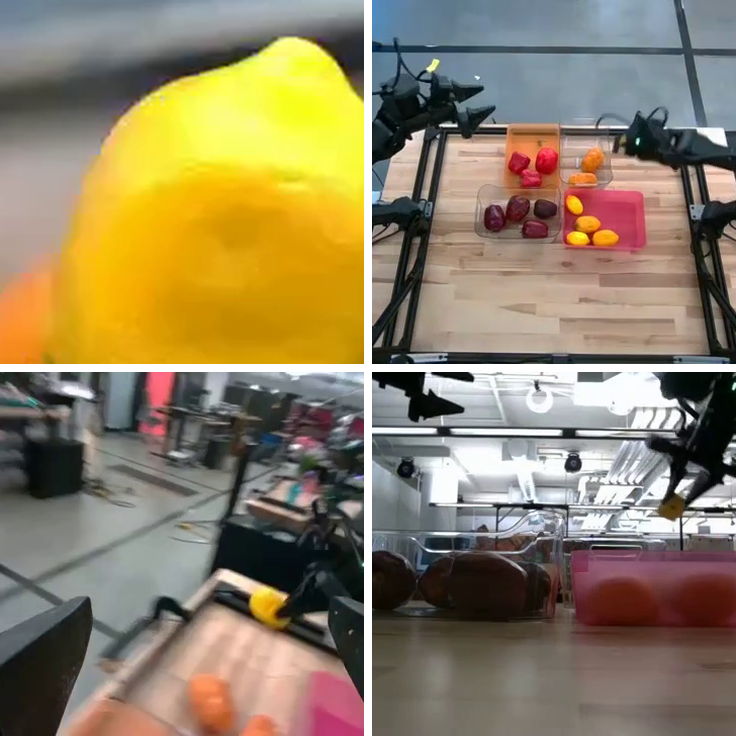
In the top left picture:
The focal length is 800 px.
The z-distance from the camera to the yellow lemon @ (239, 308) is 3.4 inches.
The yellow lemon @ (239, 308) lies at a distance from the spot at pixel (131, 183) of about 0.7 inches.
The estimated depth of the spot at pixel (301, 151) from the camera is 3.5 inches.
The distance from the camera to the spot at pixel (288, 281) is 3.4 inches.
The 3D distance between the spot at pixel (40, 75) and the spot at pixel (301, 151) comes to 10.3 inches.
The spot at pixel (190, 109) lies at roughly 3.7 inches from the camera.
